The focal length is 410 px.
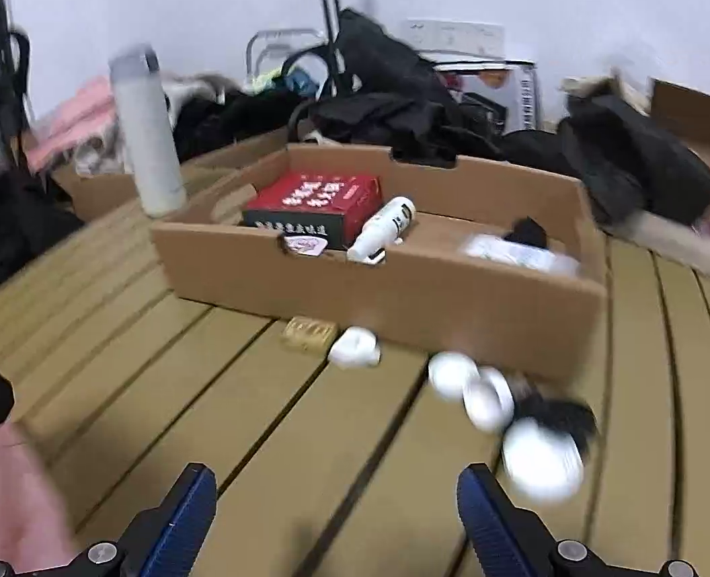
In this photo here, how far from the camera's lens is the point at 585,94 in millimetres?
619

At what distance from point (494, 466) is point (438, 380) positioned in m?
0.059

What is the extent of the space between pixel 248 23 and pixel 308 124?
0.663 metres

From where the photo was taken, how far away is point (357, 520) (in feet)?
0.546

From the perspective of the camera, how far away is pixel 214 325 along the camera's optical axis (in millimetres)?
292

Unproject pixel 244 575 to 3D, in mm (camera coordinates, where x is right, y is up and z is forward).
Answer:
(-48, -122, 142)

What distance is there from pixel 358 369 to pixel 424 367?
1.59 inches

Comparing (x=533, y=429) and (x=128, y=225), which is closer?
(x=533, y=429)

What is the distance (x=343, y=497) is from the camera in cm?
17.6

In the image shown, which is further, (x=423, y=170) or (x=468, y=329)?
(x=423, y=170)

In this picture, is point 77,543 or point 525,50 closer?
point 77,543

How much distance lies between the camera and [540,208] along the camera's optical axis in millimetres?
365

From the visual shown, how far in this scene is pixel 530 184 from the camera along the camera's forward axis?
359 mm

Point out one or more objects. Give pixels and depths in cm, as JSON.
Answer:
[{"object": "shallow cardboard tray", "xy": [479, 300], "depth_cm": 21.5}, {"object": "white bottle", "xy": [382, 226], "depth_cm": 34.6}, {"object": "white thermos", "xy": [146, 128], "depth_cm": 43.1}]

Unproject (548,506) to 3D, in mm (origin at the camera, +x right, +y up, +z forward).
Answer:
(97, -101, 165)

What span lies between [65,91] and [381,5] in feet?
4.248

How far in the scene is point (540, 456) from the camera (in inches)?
6.82

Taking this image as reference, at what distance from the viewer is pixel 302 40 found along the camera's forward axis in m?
0.982
